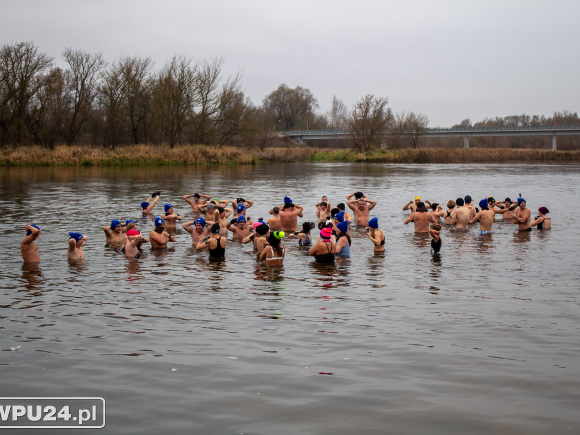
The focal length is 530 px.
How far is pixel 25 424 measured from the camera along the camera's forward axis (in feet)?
17.1

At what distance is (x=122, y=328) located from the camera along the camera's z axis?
295 inches

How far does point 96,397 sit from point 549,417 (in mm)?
4568

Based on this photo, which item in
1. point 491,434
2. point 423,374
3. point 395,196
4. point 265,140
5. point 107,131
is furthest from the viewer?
point 265,140

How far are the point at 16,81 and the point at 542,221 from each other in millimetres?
49428

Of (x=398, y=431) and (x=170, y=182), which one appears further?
(x=170, y=182)

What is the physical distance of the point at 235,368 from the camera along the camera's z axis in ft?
20.4

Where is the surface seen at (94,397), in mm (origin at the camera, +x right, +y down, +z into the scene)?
(-2035, 1873, 5567)

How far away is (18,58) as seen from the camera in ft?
163

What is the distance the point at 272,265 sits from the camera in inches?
451

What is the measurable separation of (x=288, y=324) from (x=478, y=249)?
24.7 feet

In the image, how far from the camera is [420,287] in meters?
9.78

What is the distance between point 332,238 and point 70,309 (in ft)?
18.5

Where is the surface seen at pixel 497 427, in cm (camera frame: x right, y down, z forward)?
(195, 197, 494)

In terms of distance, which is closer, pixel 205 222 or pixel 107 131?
pixel 205 222

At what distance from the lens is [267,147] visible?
243 ft

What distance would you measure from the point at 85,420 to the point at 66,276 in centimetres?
586

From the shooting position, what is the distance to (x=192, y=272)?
1094cm

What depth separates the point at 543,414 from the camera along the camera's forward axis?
16.9 feet

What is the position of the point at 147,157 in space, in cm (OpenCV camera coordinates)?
(-1424, -597, 5333)

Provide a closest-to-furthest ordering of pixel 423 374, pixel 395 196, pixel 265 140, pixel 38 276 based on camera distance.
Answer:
pixel 423 374 → pixel 38 276 → pixel 395 196 → pixel 265 140

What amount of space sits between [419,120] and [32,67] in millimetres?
50662

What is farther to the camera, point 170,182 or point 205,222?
point 170,182
